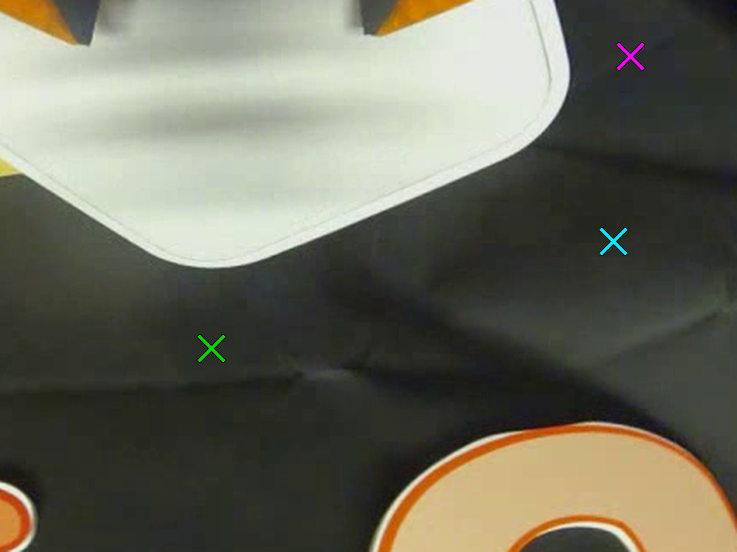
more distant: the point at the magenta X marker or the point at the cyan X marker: point at the magenta X marker
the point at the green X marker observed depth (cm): 34
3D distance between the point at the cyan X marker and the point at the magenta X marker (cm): 31
